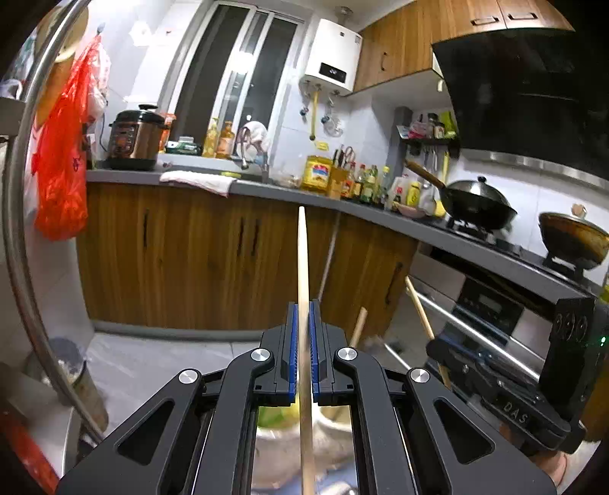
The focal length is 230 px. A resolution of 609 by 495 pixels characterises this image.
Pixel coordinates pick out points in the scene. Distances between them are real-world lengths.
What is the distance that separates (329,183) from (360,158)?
10.01 inches

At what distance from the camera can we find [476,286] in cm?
47.2

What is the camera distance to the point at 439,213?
113.5 cm

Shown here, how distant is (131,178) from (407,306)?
1.076 metres

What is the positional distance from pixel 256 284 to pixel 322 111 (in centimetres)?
121.8

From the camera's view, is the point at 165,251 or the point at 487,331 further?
the point at 165,251

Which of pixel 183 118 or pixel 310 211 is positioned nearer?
pixel 310 211

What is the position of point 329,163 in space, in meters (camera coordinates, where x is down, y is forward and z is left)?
(-0.545, 1.384, -0.152)

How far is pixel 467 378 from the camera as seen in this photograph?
0.399 feet

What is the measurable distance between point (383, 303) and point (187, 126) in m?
1.535

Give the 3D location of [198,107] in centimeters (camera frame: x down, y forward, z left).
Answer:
(-97.0, 124.4, 71.6)

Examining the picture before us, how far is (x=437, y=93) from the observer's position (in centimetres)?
90.1

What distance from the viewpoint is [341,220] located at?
3.522 ft

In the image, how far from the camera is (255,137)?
1.143 metres

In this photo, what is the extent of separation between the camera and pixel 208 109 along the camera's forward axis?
4.179 ft

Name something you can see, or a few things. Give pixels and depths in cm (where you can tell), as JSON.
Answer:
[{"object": "wooden chopstick", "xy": [302, 259]}, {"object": "grey counter", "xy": [266, 188], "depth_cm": 89.8}, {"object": "red bag", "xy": [61, 167]}]

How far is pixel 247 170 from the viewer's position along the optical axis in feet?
4.255

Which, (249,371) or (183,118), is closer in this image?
(249,371)
